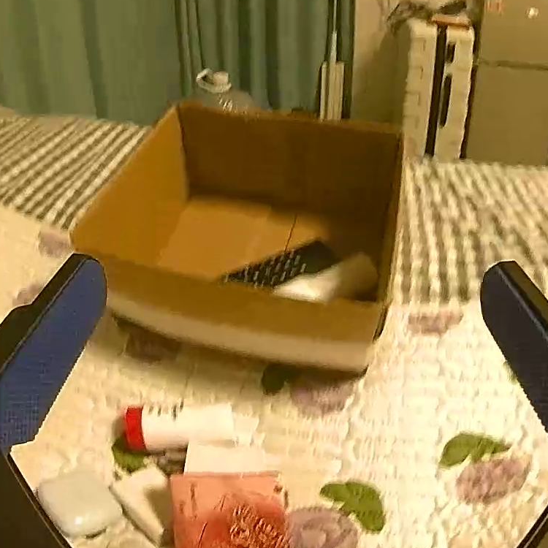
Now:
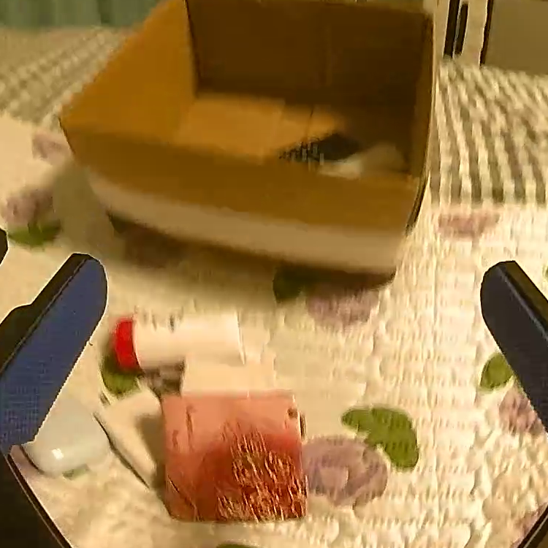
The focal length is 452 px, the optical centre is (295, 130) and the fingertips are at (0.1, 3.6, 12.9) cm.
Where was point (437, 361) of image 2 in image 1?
[402, 442]
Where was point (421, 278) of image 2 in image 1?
[391, 371]
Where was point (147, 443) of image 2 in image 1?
[156, 511]
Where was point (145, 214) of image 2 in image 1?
[145, 318]
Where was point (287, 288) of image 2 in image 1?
[273, 381]
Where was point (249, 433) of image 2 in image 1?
[243, 504]
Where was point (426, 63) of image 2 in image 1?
[396, 182]
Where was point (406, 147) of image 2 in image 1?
[380, 254]
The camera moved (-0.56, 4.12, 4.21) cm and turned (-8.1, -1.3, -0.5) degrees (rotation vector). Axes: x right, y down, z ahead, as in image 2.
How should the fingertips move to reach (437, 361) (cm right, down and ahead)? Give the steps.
In image 1: (402, 442)
Lens distortion: too large to triangulate
Depth by eye ~ 23.3 cm
Right of the camera ~ 8.4 cm
Down from the camera ~ 13.7 cm
From the fingertips = (right, down, depth) - fingertips = (8.4, 13.7, 23.3) - (0.1, 3.6, 12.9) = (8.3, 10.1, 10.4) cm
Between the fingers? no
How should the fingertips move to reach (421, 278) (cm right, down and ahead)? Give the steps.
In image 1: (391, 371)
Lens distortion: too large to triangulate
Depth by eye ~ 28.8 cm
Right of the camera ~ 8.6 cm
Down from the camera ~ 10.1 cm
From the fingertips = (right, down, depth) - fingertips = (8.6, 10.1, 28.8) - (0.1, 3.6, 12.9) = (8.5, 6.5, 15.9) cm
Between the fingers? no
